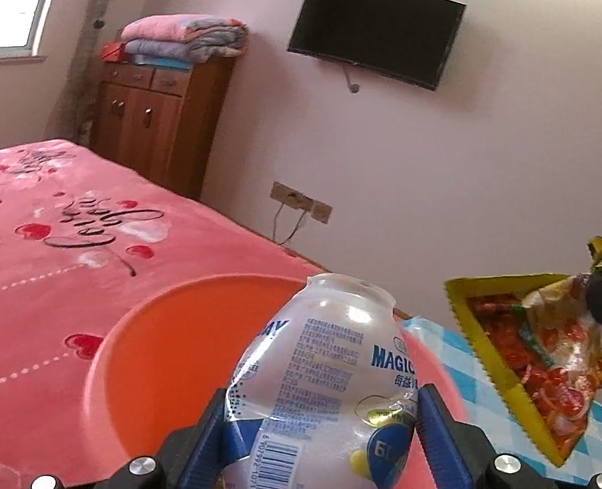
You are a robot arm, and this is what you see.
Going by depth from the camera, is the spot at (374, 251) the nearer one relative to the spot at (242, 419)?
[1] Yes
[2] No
[2]
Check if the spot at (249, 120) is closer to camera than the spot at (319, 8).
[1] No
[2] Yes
[1]
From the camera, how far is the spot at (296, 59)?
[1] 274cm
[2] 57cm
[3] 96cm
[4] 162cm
[4]
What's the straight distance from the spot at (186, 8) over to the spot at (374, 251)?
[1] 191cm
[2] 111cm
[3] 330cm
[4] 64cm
[1]
